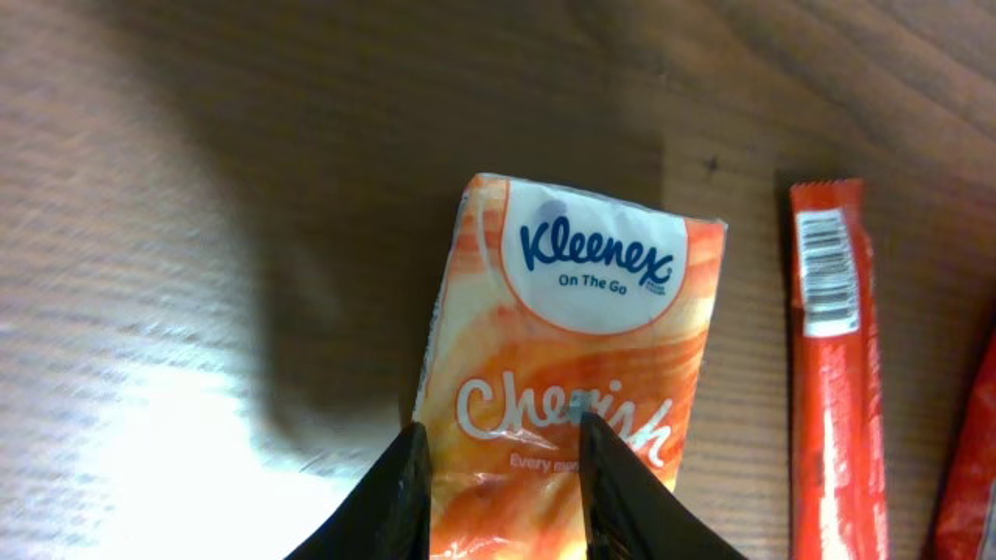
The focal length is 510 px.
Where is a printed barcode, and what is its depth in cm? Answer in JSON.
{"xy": [828, 271], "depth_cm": 13.0}
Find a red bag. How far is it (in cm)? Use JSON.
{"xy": [967, 531], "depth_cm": 15.8}
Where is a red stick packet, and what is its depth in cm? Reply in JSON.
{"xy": [838, 459], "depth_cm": 13.6}
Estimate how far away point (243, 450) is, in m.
0.105
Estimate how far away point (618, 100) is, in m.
0.120
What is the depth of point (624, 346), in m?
0.098
